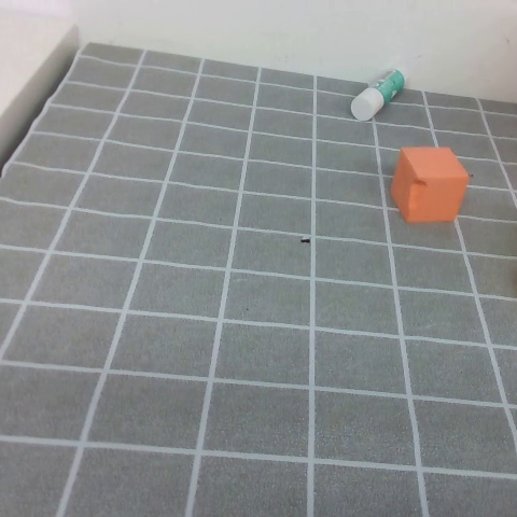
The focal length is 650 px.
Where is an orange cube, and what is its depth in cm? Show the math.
Position in the image: (430, 178)
Endpoints: (392, 185), (465, 185)
Size in the image = 465 - 392 = 73 px
True size ≈ 5.2 cm
Depth = focal length · true size / size in the image = 650 · 5.2 / 73 = 46.3 cm
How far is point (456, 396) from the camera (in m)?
0.336
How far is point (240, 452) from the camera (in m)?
0.294
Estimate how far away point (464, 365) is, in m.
0.353
